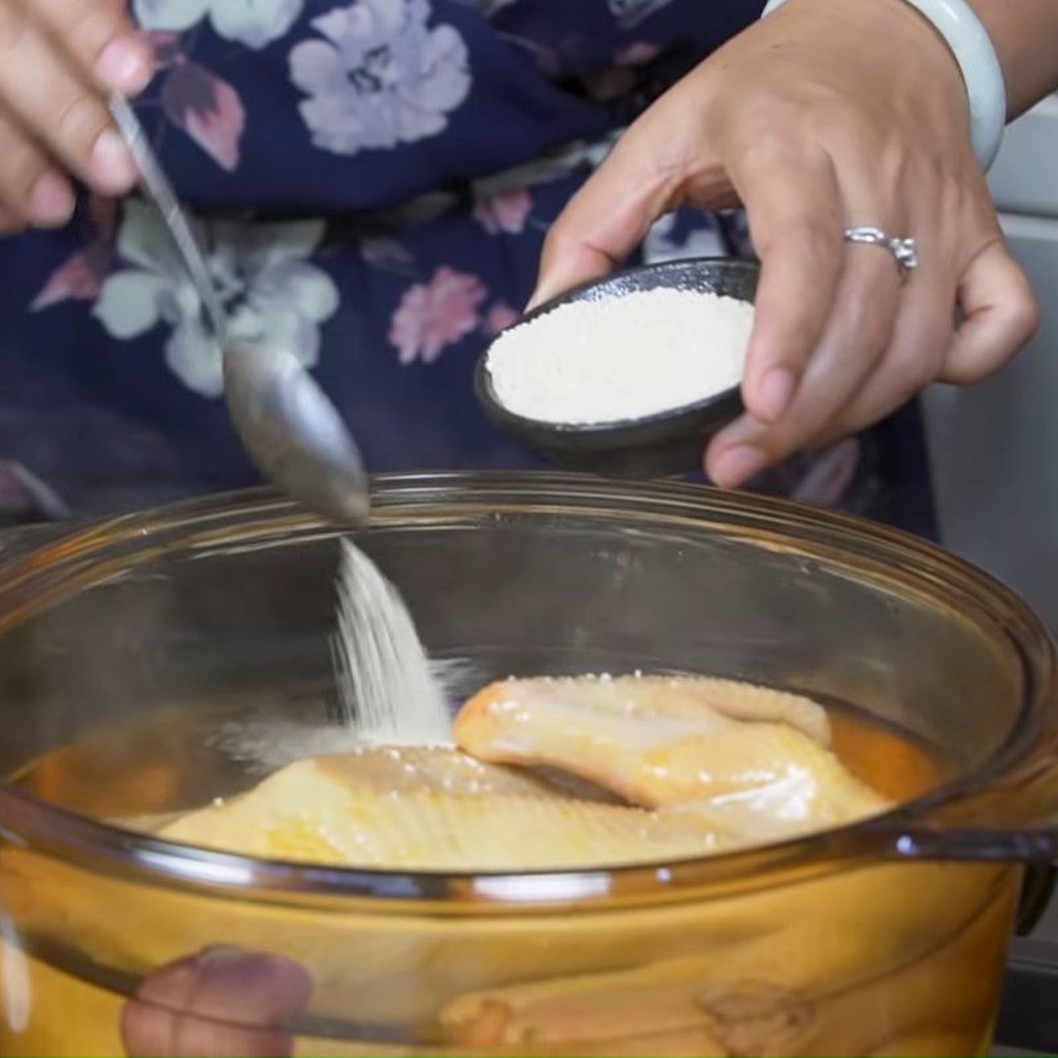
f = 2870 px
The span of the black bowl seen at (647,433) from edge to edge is 69 millimetres.
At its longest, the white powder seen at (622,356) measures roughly 66 millimetres.
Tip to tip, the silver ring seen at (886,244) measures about 21 millimetres.
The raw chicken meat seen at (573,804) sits 592 millimetres from the camera.
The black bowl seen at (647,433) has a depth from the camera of 701 millimetres.
